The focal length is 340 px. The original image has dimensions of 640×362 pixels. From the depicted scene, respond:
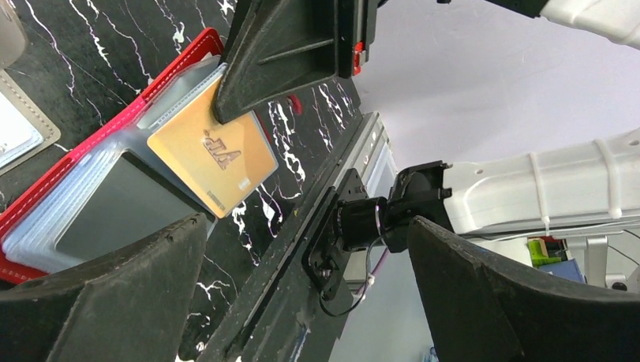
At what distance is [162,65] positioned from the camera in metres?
0.259

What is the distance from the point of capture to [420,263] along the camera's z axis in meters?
0.138

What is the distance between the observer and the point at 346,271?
1.489ft

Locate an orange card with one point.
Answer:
(211, 159)

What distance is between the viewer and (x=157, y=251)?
102mm

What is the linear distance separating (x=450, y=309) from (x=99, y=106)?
8.95 inches

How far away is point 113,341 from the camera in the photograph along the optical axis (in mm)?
79

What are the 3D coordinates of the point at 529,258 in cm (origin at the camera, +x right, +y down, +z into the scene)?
(166.8, 61.8, 273.9)

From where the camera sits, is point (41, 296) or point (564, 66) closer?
point (41, 296)

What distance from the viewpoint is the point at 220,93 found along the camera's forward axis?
6.84 inches

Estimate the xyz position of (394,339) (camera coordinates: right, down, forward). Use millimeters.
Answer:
(119, 254, 547)

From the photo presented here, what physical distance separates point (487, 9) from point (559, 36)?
110 mm

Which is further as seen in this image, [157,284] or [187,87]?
[187,87]

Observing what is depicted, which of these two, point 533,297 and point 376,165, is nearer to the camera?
point 533,297

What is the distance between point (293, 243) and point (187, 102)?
22.8 cm

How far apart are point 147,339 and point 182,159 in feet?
0.339

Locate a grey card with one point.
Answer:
[116, 210]

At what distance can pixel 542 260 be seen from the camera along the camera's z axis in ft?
9.045

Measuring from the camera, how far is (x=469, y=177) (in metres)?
0.355
